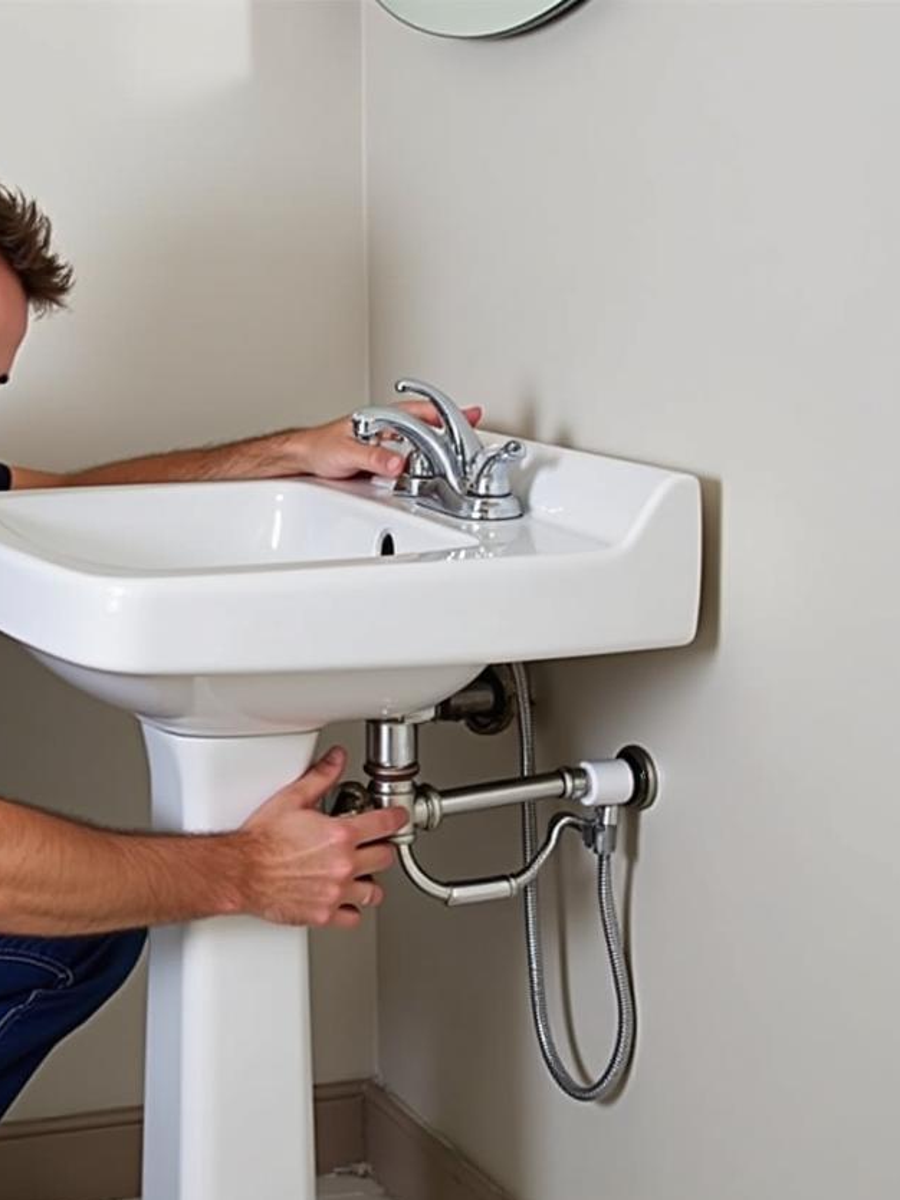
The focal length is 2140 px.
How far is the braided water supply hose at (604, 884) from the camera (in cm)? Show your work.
Endpoints: (524, 666), (571, 1100)
Physical size ≈ 37.9 cm
Apparent size = √((571 - 524)² + (1100 - 666)²) = 437 px
Depth = focal length · physical size / apparent size = 2140 · 37.9 / 437 = 185.6 cm
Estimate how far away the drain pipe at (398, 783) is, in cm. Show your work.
Endpoints: (367, 722), (634, 1057)
Physical size ≈ 35.6 cm
Apparent size = √((634 - 367)² + (1057 - 722)²) = 428 px
Depth = focal length · physical size / apparent size = 2140 · 35.6 / 428 = 178.0 cm
